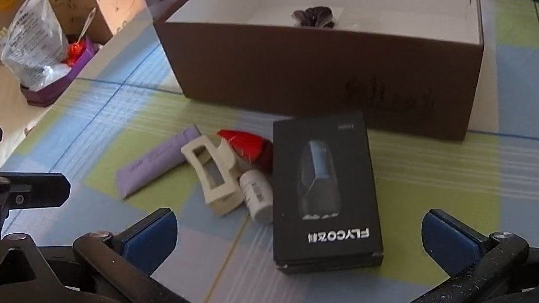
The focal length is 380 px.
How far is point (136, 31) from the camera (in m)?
0.643
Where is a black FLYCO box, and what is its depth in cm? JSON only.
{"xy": [326, 196], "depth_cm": 28.2}
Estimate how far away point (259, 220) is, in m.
0.320
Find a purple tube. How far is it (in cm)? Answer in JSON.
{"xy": [158, 169], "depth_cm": 37.9}
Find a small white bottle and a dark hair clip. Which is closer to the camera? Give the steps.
Small white bottle: at (257, 194), depth ≈ 32.3 cm
Dark hair clip: at (315, 16), depth ≈ 51.2 cm
Compare the depths: 32.3 < 51.2
Answer: small white bottle
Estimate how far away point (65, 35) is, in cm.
119.5
